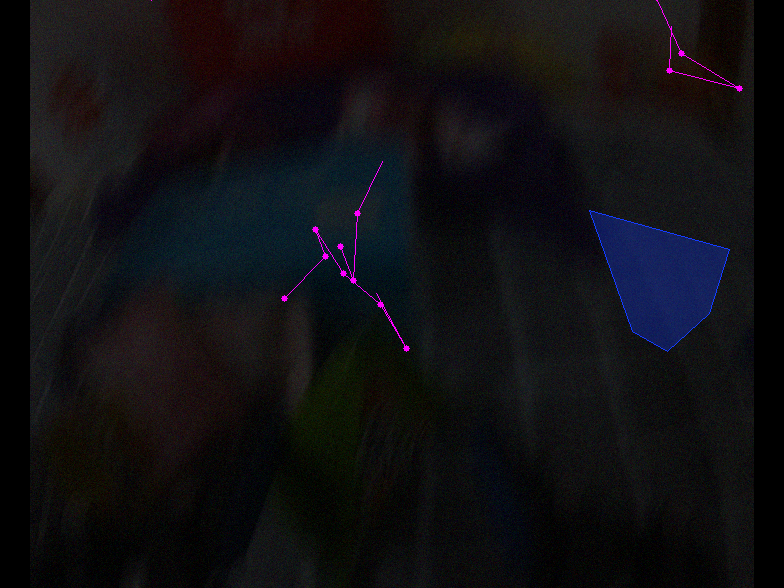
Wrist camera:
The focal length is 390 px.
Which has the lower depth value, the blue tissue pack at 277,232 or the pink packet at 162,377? The pink packet.
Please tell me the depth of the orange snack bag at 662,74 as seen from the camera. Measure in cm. Roughly 32.1 cm.
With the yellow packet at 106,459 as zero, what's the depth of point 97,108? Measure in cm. Roughly 22.7 cm.
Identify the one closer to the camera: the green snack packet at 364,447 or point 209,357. The green snack packet at 364,447.
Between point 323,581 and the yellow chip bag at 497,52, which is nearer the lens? Point 323,581.
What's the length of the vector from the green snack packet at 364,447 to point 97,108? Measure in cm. Roughly 50.1 cm.
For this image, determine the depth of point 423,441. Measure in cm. Roughly 14.7 cm.
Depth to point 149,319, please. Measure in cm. Roughly 13.6 cm.
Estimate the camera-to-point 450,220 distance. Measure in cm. Roughly 22.8 cm.
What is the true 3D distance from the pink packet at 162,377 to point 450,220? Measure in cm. Roughly 17.5 cm.
